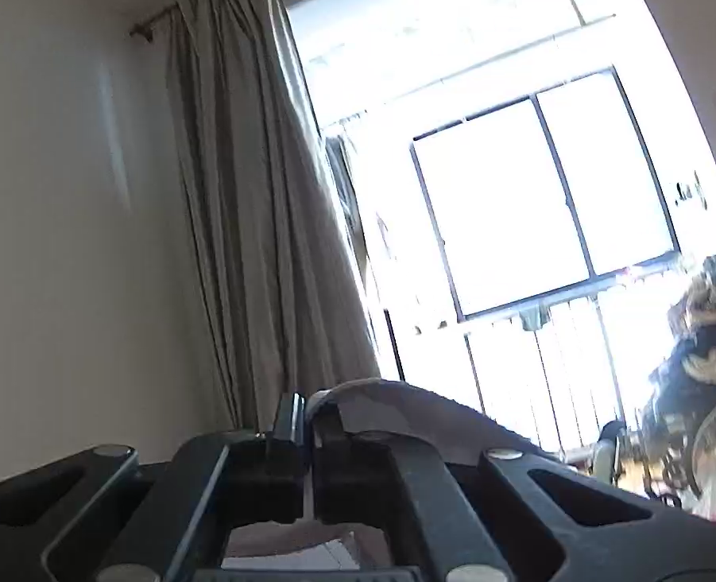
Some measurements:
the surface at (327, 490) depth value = 9 centimetres.
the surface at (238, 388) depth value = 209 centimetres.
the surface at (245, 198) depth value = 216 centimetres.
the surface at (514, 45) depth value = 248 centimetres.
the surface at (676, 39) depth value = 170 centimetres.
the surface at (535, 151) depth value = 261 centimetres.
